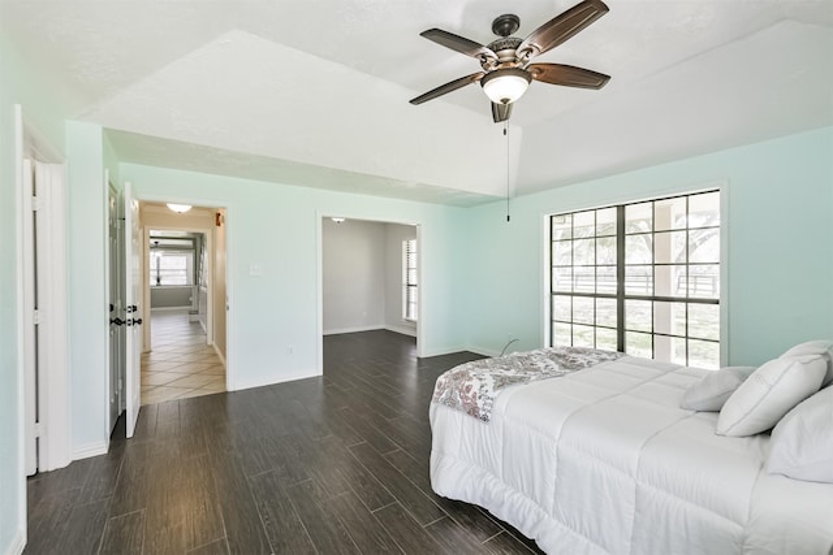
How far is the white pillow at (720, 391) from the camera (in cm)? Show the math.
Edges: (680, 407), (754, 368)
Real size ≈ 39.0 cm
Size in the image = √((754 - 680)² + (407 - 368)²) = 84 px
Focal length ≈ 360 px
Depth = focal length · real size / size in the image = 360 · 39.0 / 84 = 167.1 cm
